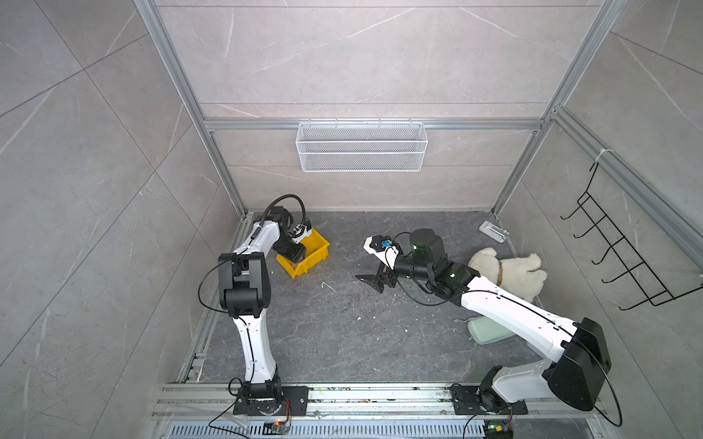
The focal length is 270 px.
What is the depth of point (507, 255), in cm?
109.6
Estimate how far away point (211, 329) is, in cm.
90.9
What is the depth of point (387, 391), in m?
0.777
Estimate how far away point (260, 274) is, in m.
0.565
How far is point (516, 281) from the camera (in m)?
0.909
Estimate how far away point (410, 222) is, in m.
1.197
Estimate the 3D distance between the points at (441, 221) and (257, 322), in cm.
89.0
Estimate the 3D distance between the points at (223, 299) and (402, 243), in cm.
73.2
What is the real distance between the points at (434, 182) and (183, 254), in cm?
98.8
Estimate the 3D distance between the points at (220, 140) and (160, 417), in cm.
89.6
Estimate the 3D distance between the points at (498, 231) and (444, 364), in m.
0.614
